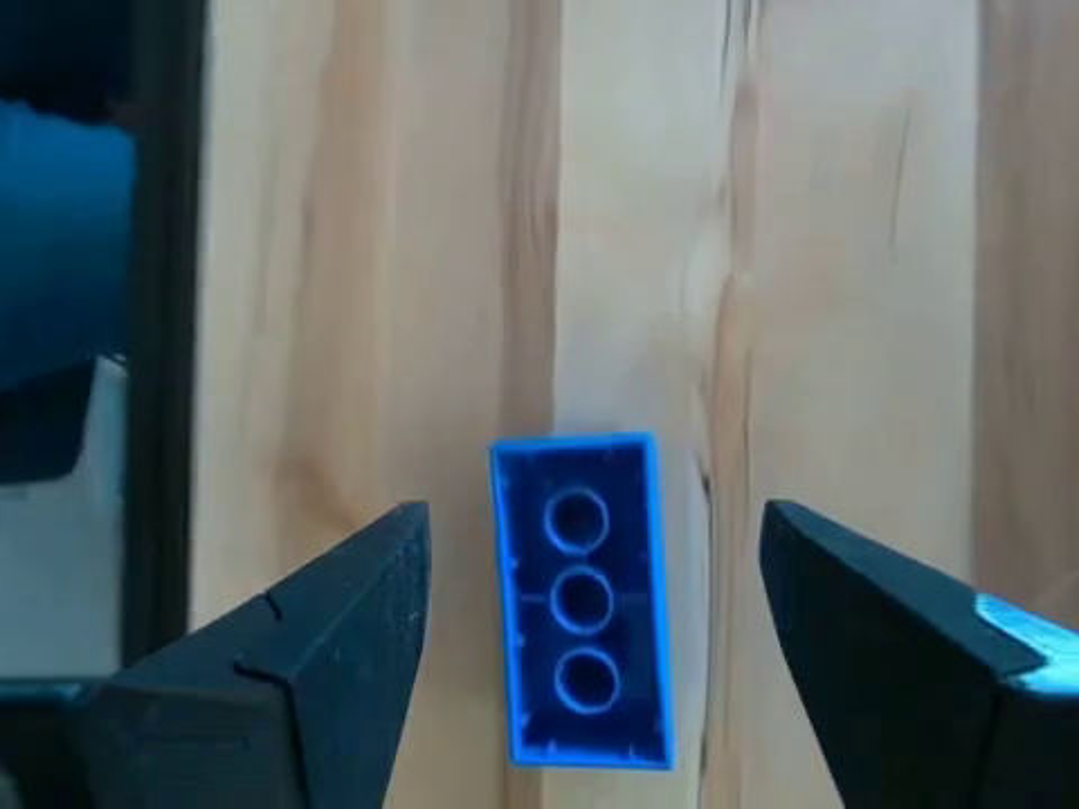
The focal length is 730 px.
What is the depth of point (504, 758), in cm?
16.6
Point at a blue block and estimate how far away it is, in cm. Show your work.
Pixel: (574, 484)
Opposite edges: (572, 437), (595, 764)
Size in pixels = sqrt((595 - 572)^2 + (764 - 437)^2) = 328 px
Physical size: about 5.9 cm
Distance = focal length * physical size / size in pixels = 730 * 5.9 / 328 = 13.1 cm
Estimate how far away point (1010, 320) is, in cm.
14.5
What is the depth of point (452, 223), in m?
0.171
